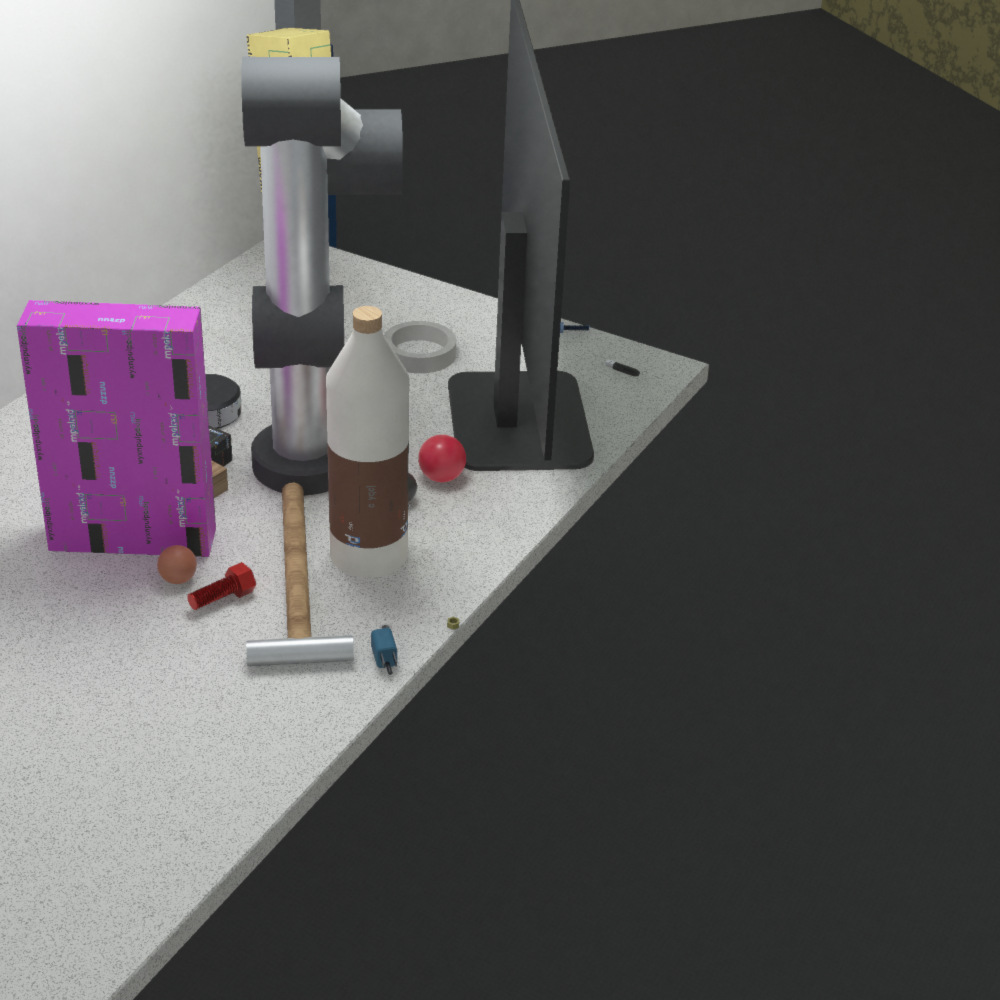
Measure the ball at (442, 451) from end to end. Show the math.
True size ≈ 5.6 cm
Edge pixels: (442, 434), (442, 481)
Size in pixels = 481 − 434 = 47 px
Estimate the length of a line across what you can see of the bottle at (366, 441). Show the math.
True size ≈ 8.6 cm
Edge pixels: (327, 441), (408, 441)
Size in pixels = 408 − 327 = 81 px
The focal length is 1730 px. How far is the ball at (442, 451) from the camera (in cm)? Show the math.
Depth = focal length × true size ÷ size in pixels = 1730 × 5.6 ÷ 47 = 206.1 cm
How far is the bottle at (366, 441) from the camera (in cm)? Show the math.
Depth = focal length × true size ÷ size in pixels = 1730 × 8.6 ÷ 81 = 183.7 cm
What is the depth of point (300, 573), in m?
1.893
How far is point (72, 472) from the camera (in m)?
1.885
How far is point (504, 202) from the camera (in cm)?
228.9
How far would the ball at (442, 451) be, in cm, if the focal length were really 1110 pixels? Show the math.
Depth = focal length × true size ÷ size in pixels = 1110 × 5.6 ÷ 47 = 132.3 cm
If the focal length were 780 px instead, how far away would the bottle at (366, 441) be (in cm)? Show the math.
Depth = focal length × true size ÷ size in pixels = 780 × 8.6 ÷ 81 = 82.8 cm
